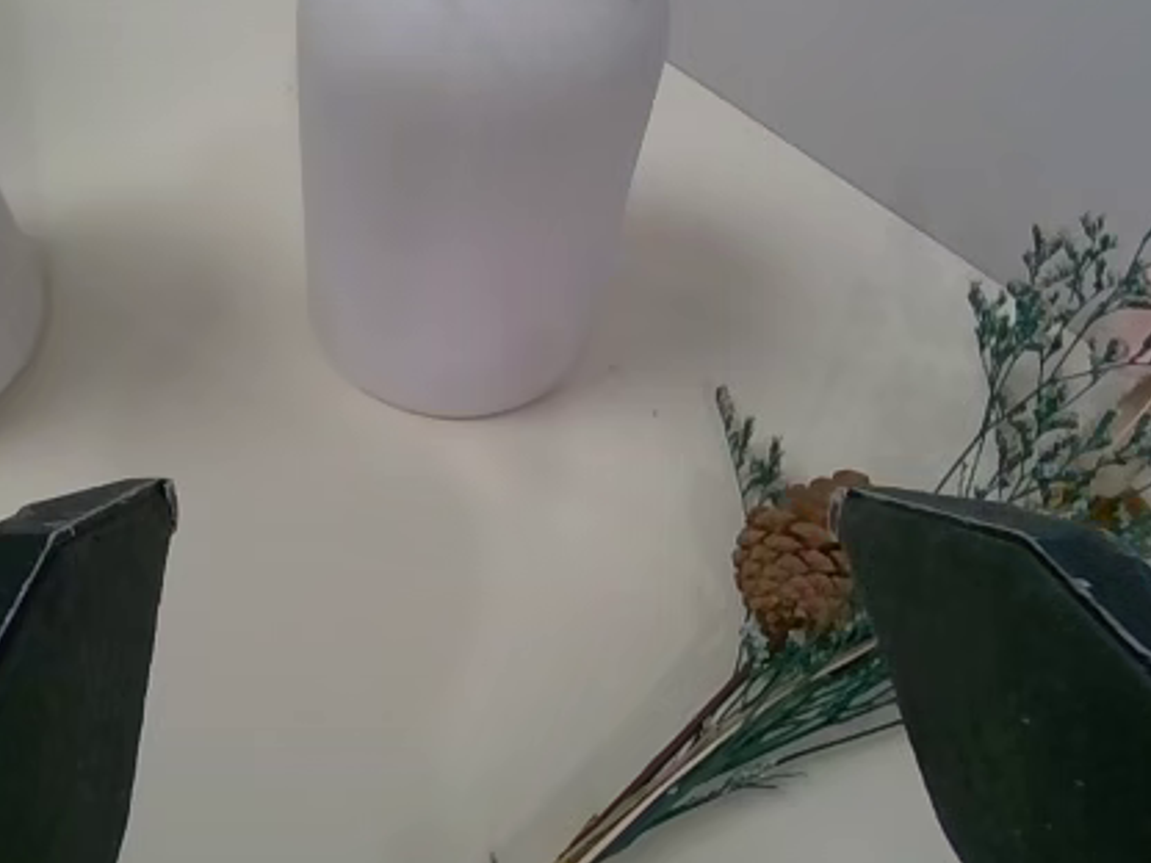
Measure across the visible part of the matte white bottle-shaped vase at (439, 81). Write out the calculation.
Physical span: about 7.6 cm
Opposite edges: (300, 81), (657, 81)
Span in the image = 657 - 300 = 357 px
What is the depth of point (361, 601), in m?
0.26
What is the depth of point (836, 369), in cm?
31.6
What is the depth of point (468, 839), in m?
0.23
